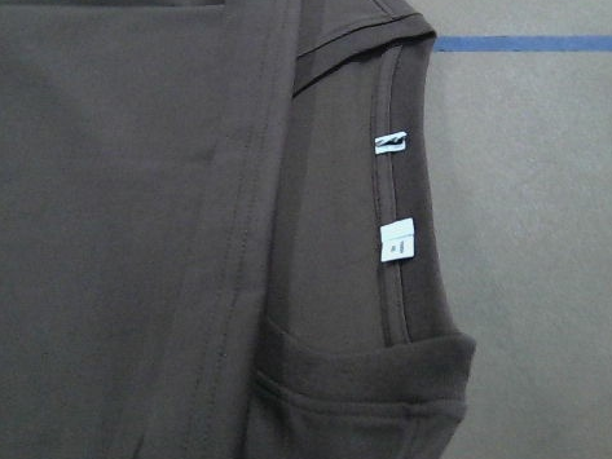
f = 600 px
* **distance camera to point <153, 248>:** 9.8 inches
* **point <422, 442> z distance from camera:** 7.3 inches
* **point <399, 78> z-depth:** 10.7 inches
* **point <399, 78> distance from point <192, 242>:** 4.6 inches
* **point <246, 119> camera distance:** 10.6 inches
